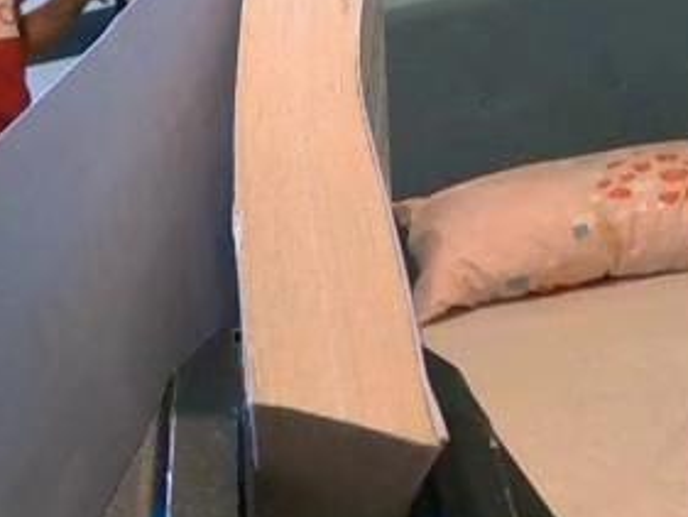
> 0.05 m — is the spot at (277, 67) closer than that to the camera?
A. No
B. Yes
A
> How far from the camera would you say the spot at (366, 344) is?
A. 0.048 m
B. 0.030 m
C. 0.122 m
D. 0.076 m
D
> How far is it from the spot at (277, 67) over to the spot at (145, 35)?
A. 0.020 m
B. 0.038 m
A
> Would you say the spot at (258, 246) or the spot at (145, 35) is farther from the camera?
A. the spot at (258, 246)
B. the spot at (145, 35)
B
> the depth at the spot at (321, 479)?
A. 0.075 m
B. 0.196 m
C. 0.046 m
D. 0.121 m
A
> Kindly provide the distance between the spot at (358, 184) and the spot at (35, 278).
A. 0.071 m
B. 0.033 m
B
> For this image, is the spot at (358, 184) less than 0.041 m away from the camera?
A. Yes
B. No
B
